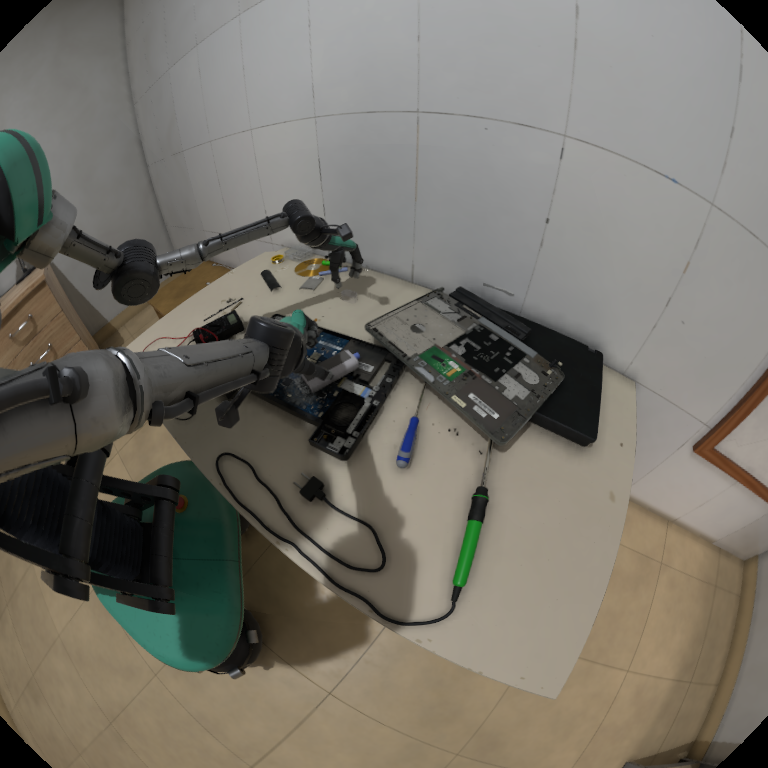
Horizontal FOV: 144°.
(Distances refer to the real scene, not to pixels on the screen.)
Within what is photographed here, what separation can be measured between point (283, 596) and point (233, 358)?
2.575 ft

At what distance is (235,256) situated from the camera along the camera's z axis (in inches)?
48.70

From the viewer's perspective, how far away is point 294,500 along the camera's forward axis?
1.397 ft

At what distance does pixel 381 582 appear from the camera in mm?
349

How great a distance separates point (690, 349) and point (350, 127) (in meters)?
0.936

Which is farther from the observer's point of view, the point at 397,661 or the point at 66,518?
the point at 397,661

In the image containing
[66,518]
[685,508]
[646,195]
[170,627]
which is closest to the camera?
[66,518]

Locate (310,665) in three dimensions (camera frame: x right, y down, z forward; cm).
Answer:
(-19.2, 73.7, 54.3)

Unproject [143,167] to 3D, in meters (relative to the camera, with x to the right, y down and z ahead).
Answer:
(-1.485, -1.337, 1.125)

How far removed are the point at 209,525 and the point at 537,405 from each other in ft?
2.351

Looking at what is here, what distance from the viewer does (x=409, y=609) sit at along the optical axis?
12.73 inches

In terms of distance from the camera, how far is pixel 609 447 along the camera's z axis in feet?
1.520

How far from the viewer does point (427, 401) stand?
0.544 meters

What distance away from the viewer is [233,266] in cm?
130.8

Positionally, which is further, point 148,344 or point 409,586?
point 148,344

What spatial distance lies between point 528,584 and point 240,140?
1376 millimetres

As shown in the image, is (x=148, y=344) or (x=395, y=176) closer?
(x=395, y=176)

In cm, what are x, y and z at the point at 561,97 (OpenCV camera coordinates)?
(30.7, -49.6, 29.5)

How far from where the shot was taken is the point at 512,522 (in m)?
0.395

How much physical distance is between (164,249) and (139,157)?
689 mm

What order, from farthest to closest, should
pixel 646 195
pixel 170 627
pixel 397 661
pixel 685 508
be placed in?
pixel 685 508
pixel 397 661
pixel 170 627
pixel 646 195

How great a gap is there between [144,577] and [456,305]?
93.7 centimetres

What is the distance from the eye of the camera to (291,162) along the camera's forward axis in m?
0.716
